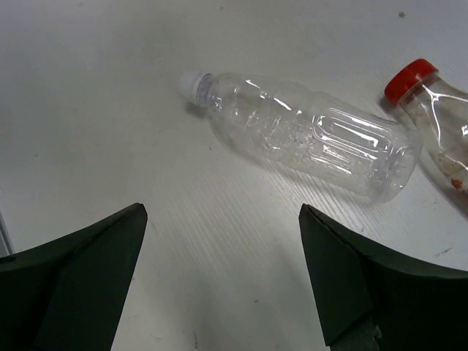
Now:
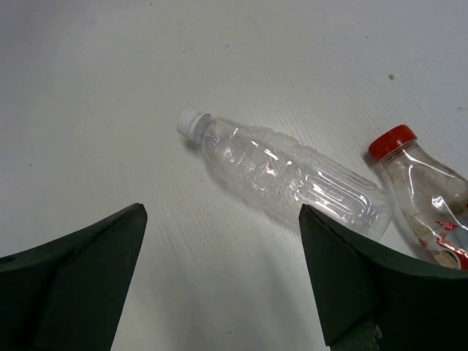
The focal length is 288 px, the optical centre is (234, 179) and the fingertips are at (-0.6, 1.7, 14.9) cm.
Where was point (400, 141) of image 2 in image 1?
[419, 76]
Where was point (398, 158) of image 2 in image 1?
[419, 95]
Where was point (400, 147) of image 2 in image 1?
[419, 82]
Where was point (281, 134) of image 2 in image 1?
[289, 82]
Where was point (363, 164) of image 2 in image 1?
[380, 110]
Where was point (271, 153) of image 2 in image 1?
[281, 101]
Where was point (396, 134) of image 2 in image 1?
[414, 69]
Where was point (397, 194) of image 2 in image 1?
[421, 134]
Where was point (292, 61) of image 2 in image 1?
[293, 10]
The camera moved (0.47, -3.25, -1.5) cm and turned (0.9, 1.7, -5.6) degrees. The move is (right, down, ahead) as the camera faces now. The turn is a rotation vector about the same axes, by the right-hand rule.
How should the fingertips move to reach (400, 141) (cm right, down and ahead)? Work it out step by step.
Same point in image 1: (419, 76)
Lens distortion: small
Corrected for the turn = (419, 76) rotated by (-0.9, -1.7, 5.6) degrees = (415, 101)
Shift in y = 101 - 141 = -40 px
Pixels from centre = 101 - 179 = -78 px
Depth = (focal length * move down - pixels from centre * move ahead) / shift = (288 * (-3.25) - (-78) * (-1.5)) / (-40) = (-936 - 117) / (-40) = -1053 / (-40) = 26.3 cm
Right of the camera ≈ 15.4 cm
Down from the camera ≈ -3.5 cm
Offset = (right, down, depth) - fingertips = (15.4, -3.5, 26.3) - (-0.6, 1.7, 14.9) = (16.0, -5.2, 11.4) cm
Between the fingers? no
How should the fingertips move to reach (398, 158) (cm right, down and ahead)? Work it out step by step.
Same point in image 1: (419, 95)
Lens distortion: small
Corrected for the turn = (419, 95) rotated by (-0.9, -1.7, 5.6) degrees = (413, 119)
Shift in y = 119 - 158 = -39 px
Pixels from centre = 119 - 179 = -60 px
Depth = (focal length * move down - pixels from centre * move ahead) / shift = (288 * (-3.25) - (-60) * (-1.5)) / (-39) = (-936 - 90) / (-39) = -1026 / (-39) = 26.3 cm
Right of the camera ≈ 15.2 cm
Down from the camera ≈ -2.0 cm
Offset = (right, down, depth) - fingertips = (15.2, -2.0, 26.3) - (-0.6, 1.7, 14.9) = (15.8, -3.7, 11.4) cm
Between the fingers? no
